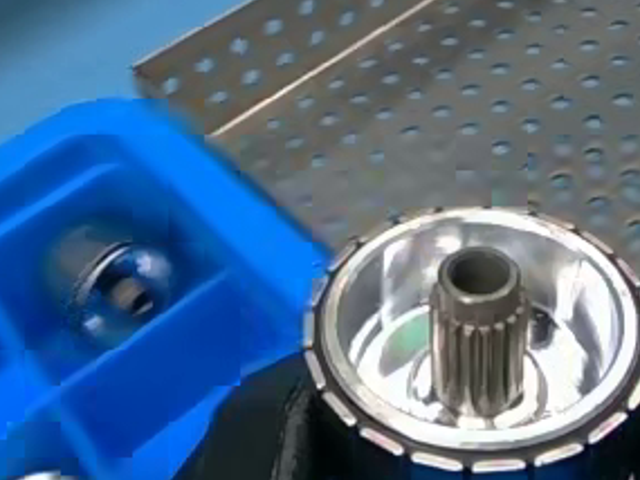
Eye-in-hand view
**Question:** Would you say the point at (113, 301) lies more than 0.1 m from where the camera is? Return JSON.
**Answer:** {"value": true}

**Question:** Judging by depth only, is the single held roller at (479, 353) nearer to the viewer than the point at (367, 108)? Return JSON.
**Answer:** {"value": true}

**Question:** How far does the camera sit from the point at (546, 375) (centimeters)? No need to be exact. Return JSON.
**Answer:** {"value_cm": 9}

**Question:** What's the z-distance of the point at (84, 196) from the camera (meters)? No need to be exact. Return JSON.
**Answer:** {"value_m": 0.24}

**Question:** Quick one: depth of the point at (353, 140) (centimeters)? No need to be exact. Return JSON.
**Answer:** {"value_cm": 31}

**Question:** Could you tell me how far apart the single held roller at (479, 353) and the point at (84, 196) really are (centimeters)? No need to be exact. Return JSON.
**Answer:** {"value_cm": 18}

